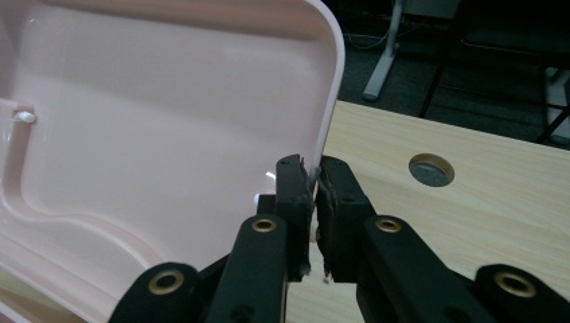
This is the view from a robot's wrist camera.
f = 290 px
Query: Measured from the camera, is the table at (484, 202) farther than the lid at (168, 135)? (Y/N)
Result: Y.
Query: Give me the depth of the spot at (269, 213). In centimetres, please.
Result: 8.1 cm.
Query: between the spot at (416, 255) and the spot at (401, 214) which is further from camera
Result: The spot at (401, 214).
Query: Is the spot at (538, 240) or is the spot at (93, 213) the farther one from the camera?
Result: The spot at (538, 240).
Query: What's the camera's distance to the spot at (358, 207)? In centimetres, please.
Result: 7.5 cm.
